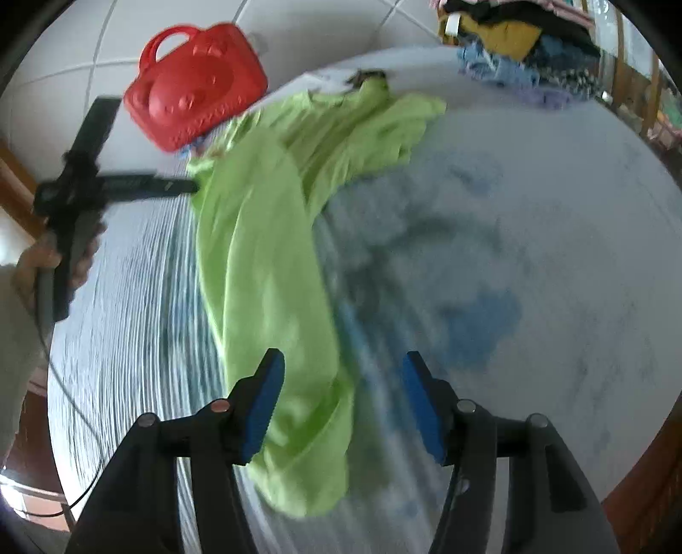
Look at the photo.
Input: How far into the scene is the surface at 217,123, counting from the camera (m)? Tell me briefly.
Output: Approximately 0.477 meters.
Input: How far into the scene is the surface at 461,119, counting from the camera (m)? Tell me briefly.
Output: Approximately 0.244 meters.
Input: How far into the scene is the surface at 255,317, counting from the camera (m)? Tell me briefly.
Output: Approximately 0.145 meters.
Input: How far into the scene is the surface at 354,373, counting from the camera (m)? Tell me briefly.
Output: Approximately 0.155 meters.
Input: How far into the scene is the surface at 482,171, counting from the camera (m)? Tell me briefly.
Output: Approximately 0.199 meters.
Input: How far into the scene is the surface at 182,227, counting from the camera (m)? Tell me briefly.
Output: Approximately 0.298 meters.
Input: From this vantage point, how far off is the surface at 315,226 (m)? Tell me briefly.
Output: Its depth is about 0.220 meters.
